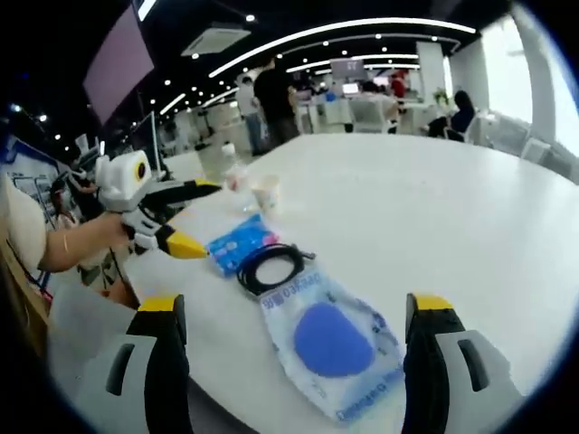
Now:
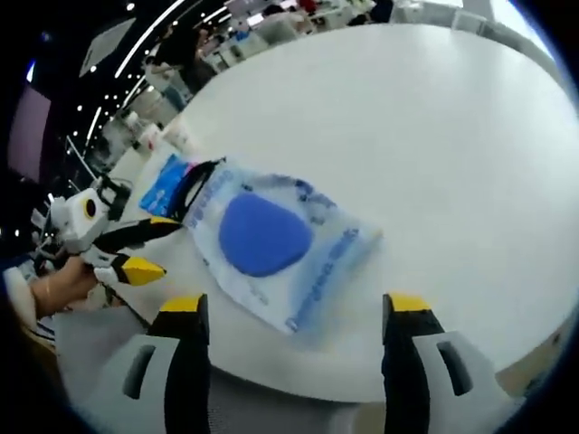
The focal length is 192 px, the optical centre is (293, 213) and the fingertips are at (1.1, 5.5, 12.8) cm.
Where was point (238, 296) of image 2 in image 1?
[301, 385]
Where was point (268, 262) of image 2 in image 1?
[332, 368]
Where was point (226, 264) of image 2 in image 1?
[295, 356]
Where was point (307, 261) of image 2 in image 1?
[364, 377]
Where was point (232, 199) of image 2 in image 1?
[315, 303]
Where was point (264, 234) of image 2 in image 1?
[339, 348]
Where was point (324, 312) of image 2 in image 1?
[370, 413]
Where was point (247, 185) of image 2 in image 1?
[332, 297]
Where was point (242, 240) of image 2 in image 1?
[315, 343]
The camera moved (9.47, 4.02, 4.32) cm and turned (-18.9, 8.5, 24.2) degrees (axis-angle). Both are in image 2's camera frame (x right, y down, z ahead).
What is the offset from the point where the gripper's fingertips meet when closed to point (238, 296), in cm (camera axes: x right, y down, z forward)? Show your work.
Match in image 1: (301, 385)
Lens distortion: too large to triangulate
Depth by eye ≈ 15.3 cm
Right of the camera ≈ -4.8 cm
Down from the camera ≈ 7.3 cm
Offset = (right, down, depth) - fingertips = (-4.8, 7.3, 15.3) - (1.1, 5.5, 12.8) = (-5.9, 1.8, 2.5) cm
Between the fingers? no
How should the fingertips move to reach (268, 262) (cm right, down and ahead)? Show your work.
Match in image 1: (332, 368)
Lens distortion: too large to triangulate
Depth by eye ≈ 16.1 cm
Right of the camera ≈ -2.2 cm
Down from the camera ≈ 4.3 cm
Offset = (right, down, depth) - fingertips = (-2.2, 4.3, 16.1) - (1.1, 5.5, 12.8) = (-3.3, -1.2, 3.3) cm
Between the fingers? no
